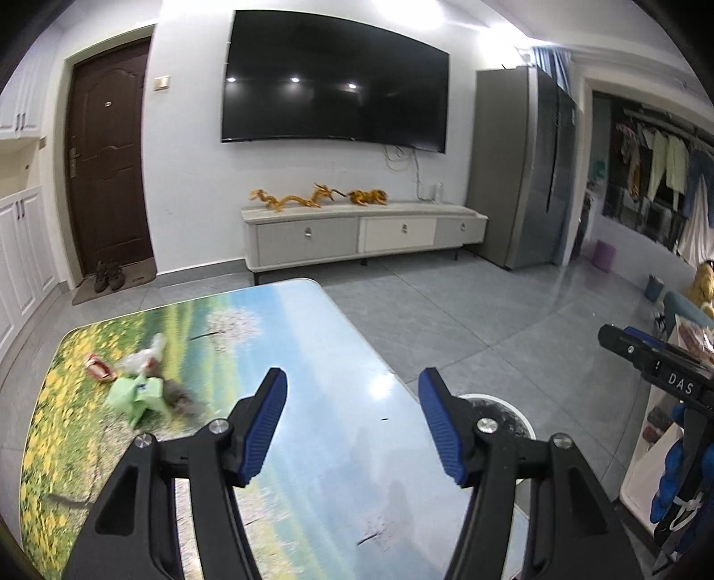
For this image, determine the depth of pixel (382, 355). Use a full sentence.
From where the picture was taken, pixel (382, 355) is about 106.8 cm away.
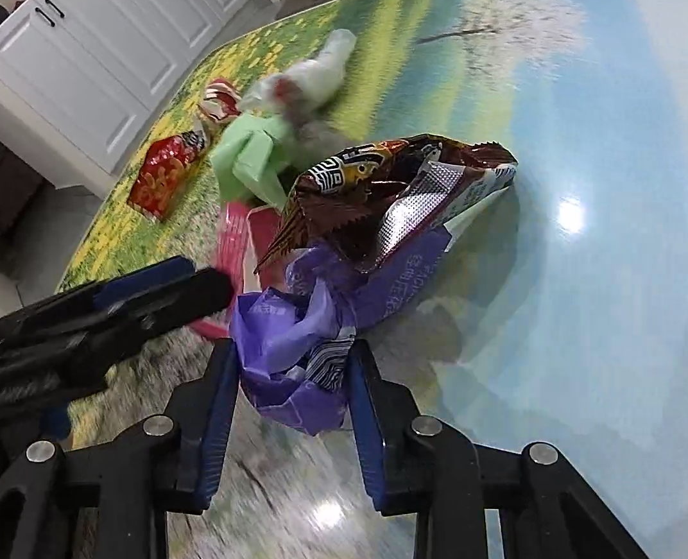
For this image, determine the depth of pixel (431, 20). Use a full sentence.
From where the picture was taken, pixel (431, 20) is about 24.6 cm away.
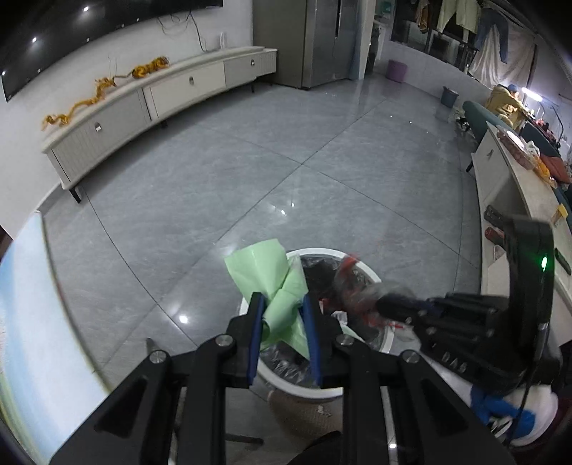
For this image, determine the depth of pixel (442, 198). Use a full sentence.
From where the picture was taken, pixel (442, 198) is about 88.3 cm away.
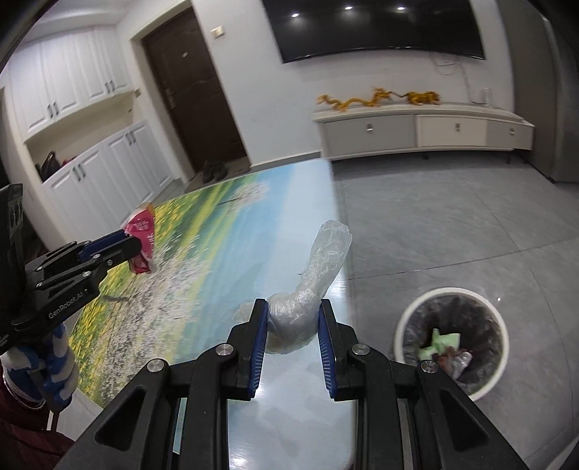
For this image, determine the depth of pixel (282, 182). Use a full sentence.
From where the picture was taken, pixel (282, 182) is about 49.6 cm away.
